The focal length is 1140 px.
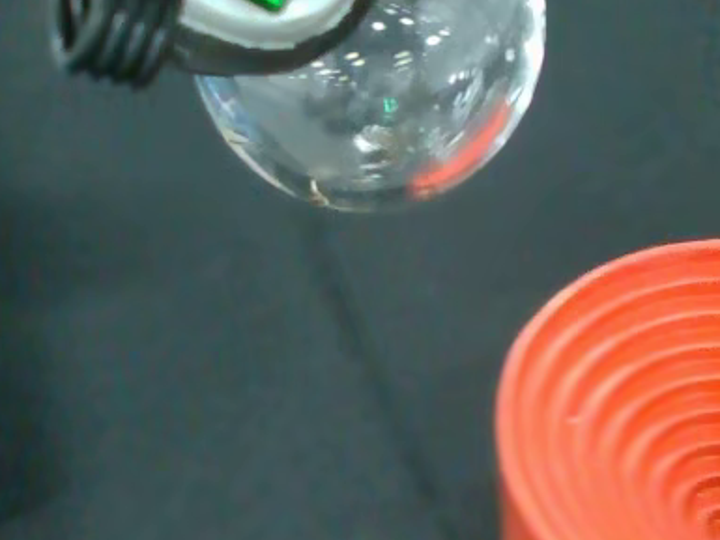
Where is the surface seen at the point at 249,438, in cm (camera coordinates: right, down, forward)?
(-3.1, 4.7, 31.6)

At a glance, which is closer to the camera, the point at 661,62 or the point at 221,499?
the point at 221,499

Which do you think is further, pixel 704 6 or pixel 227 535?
pixel 704 6

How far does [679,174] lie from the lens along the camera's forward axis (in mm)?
352

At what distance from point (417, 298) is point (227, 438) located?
69mm

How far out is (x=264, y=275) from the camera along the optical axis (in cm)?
34.3

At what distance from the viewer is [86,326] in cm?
33.8

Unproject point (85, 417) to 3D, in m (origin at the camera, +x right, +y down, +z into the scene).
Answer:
(-0.078, 0.042, 0.323)

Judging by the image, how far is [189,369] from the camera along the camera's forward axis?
12.94 inches

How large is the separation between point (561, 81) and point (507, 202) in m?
0.050

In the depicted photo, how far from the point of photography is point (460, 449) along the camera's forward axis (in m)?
0.311

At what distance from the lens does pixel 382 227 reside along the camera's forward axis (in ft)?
1.145

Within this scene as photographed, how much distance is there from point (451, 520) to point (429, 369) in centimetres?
4.5

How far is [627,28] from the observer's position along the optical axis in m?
0.380

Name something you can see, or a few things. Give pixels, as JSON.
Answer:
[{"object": "clear round-bottom flask", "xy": [376, 77]}]

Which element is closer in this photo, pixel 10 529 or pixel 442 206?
pixel 10 529

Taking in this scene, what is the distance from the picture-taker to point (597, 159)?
14.02 inches

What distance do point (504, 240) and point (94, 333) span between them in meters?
0.125
